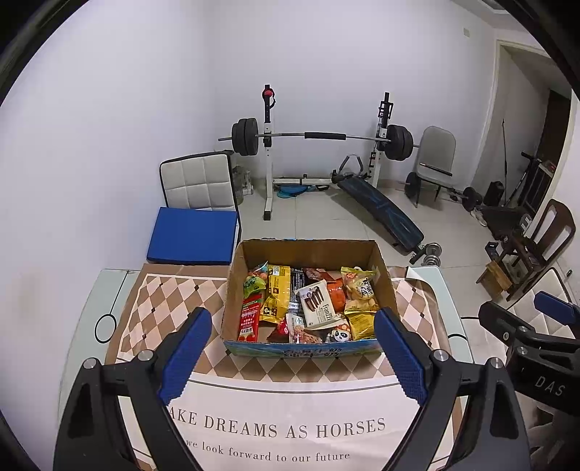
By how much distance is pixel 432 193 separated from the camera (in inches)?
88.02

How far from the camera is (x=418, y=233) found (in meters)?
1.616

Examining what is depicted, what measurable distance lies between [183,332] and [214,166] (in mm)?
1065

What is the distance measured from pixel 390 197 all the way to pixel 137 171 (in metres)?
2.212

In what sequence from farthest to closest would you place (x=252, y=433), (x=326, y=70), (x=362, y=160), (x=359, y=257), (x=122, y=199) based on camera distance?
1. (x=362, y=160)
2. (x=326, y=70)
3. (x=122, y=199)
4. (x=359, y=257)
5. (x=252, y=433)

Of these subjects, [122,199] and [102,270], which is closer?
[102,270]

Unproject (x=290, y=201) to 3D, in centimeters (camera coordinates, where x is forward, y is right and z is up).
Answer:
(211.4, -2.1, 42.7)

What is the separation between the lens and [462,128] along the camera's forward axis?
1.605 m

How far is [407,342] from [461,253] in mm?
2088

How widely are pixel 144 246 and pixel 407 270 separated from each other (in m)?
1.081

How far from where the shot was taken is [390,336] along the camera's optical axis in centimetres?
9.2

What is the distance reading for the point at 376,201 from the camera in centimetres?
176.4

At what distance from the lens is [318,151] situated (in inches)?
77.49

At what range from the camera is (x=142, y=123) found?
0.731m

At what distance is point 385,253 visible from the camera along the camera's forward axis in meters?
1.612

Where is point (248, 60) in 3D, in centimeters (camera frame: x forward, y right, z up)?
(133.8, -36.1, 152.2)

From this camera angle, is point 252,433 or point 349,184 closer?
point 252,433

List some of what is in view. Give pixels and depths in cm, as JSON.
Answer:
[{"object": "bench", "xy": [382, 210], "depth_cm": 170.7}, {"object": "checkered cloth", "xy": [163, 300], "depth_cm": 52.9}]
